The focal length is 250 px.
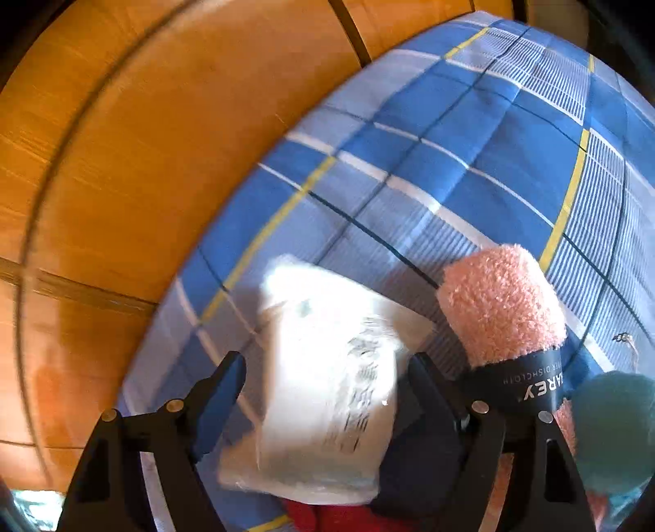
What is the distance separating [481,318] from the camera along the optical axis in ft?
0.264

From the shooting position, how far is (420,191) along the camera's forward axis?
0.428 ft

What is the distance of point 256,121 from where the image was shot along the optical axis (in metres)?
0.187

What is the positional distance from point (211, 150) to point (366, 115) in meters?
0.132

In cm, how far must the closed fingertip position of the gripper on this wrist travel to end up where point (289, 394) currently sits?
4.8

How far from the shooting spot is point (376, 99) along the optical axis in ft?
0.520

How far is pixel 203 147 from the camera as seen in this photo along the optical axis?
0.563 ft

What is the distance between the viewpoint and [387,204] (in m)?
0.137

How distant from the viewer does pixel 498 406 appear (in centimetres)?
7.3

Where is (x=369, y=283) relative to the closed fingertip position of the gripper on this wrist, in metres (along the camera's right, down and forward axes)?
(0.023, -0.036, 0.001)

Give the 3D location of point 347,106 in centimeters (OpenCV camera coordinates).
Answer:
(1.8, -14.7, 16.8)

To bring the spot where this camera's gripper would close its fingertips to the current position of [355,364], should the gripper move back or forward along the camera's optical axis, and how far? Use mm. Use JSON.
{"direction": "back", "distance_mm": 38}

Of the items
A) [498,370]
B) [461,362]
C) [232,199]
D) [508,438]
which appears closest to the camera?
[508,438]

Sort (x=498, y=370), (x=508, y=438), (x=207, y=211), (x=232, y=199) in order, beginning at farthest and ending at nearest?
(x=207, y=211), (x=232, y=199), (x=498, y=370), (x=508, y=438)

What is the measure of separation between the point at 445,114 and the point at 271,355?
188 millimetres

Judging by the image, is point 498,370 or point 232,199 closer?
point 498,370

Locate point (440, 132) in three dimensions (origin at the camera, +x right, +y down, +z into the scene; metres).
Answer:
(0.077, -0.103, 0.132)

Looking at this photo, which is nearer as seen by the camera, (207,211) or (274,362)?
(274,362)

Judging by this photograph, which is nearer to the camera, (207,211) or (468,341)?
(468,341)

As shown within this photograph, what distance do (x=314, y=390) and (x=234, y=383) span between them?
3.5 centimetres

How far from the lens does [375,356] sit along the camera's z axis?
94mm

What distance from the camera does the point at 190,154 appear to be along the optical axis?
168mm

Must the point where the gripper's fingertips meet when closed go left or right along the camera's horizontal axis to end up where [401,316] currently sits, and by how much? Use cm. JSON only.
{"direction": "right", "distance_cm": 3.4}

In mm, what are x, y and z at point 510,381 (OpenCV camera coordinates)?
(69, 36, 71)

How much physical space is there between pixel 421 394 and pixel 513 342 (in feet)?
0.139

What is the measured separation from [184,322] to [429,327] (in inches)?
6.99

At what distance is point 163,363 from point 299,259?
15.8cm
